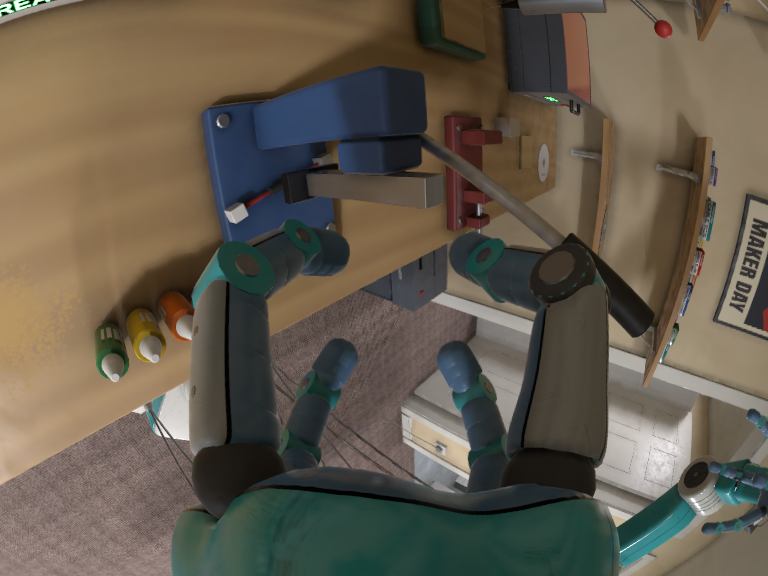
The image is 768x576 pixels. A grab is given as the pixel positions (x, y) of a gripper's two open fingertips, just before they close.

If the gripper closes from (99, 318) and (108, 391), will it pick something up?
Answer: Yes

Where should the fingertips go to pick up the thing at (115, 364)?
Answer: [[99, 322], [125, 386]]

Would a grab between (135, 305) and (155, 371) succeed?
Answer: Yes

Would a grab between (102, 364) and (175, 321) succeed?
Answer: No

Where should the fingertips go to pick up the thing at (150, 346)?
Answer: [[133, 307], [160, 368]]

